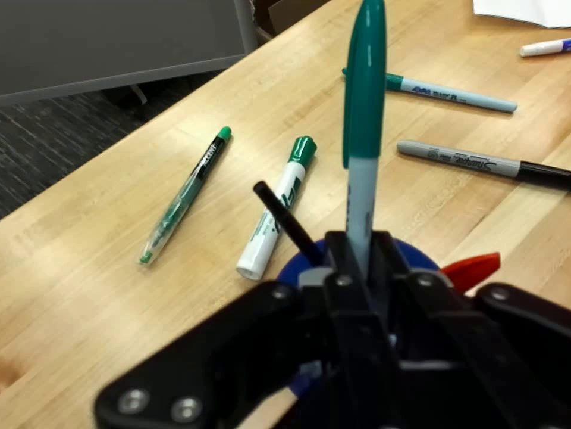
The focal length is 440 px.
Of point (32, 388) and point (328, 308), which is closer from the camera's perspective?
point (328, 308)

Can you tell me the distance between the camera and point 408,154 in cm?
34.1

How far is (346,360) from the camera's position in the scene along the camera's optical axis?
87 mm

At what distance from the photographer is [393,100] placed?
372 mm

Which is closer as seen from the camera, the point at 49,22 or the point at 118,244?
the point at 118,244

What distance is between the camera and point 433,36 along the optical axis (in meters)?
0.409

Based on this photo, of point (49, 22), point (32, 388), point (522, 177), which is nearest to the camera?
point (32, 388)

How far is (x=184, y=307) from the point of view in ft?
0.986

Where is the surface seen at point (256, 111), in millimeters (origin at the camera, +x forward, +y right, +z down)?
(383, -26, -91)

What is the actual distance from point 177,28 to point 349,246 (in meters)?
1.456

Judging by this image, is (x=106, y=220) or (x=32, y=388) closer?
(x=32, y=388)

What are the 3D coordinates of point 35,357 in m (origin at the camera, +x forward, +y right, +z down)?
(0.295, -0.169, 0.097)

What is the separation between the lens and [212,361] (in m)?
0.092

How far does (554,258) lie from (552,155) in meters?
0.086

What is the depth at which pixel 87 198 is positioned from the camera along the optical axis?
0.357 metres

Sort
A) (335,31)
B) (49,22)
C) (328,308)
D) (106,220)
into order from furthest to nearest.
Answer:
(49,22) > (335,31) > (106,220) > (328,308)

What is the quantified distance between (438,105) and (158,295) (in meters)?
0.267

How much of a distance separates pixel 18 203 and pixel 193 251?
5.379 feet

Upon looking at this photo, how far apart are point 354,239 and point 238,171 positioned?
20.6cm

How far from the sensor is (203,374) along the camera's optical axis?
88 mm

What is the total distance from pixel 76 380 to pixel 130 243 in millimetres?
100

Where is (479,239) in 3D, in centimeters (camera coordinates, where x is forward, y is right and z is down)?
(30.0, 13.2, 1.7)

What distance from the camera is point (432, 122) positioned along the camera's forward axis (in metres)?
0.355
